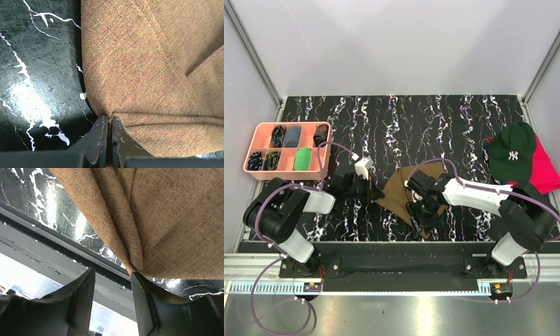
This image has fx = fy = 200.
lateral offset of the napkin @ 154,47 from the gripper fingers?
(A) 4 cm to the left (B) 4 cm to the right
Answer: B
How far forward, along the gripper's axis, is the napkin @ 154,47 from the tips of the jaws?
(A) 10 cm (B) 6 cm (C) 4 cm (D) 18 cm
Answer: B
